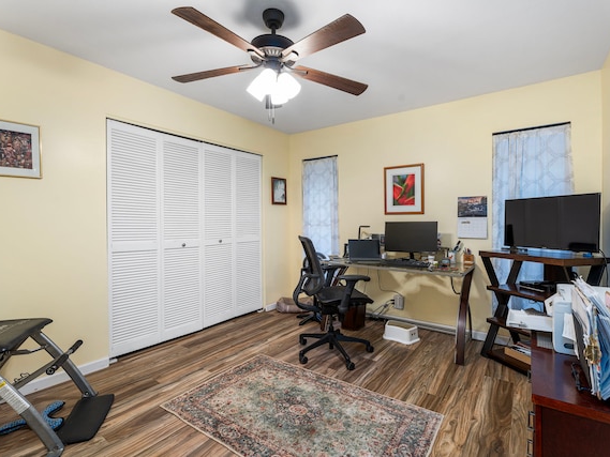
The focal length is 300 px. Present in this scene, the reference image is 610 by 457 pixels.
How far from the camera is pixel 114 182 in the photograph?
2.70m

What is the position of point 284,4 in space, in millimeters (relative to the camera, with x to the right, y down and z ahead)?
(-120, -1336, 1770)

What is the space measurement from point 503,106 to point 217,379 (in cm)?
366

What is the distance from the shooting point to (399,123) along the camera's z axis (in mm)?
3558

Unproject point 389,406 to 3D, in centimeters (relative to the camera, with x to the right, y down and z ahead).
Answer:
(57, 120, 198)

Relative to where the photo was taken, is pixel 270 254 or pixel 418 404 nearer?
pixel 418 404

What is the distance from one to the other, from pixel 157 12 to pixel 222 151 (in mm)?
1800

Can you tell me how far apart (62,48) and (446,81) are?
322 centimetres

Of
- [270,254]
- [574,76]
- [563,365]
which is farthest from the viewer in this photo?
[270,254]

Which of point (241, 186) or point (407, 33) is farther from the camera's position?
point (241, 186)

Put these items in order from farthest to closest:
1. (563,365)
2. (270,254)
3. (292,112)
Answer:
(270,254) → (292,112) → (563,365)

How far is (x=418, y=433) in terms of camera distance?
67.7 inches

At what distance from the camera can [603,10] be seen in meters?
1.77

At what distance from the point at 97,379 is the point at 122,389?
0.33 metres

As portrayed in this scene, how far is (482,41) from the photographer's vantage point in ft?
6.94

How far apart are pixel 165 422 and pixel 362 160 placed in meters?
3.33

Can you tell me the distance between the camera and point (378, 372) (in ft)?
7.96

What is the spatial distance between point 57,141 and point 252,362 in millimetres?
2396

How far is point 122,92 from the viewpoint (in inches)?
107

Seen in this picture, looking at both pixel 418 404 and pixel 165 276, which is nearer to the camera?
pixel 418 404

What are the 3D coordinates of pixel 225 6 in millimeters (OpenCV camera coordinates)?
(-480, -1346, 1808)

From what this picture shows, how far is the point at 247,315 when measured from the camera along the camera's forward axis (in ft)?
13.0

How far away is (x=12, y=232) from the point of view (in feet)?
7.08
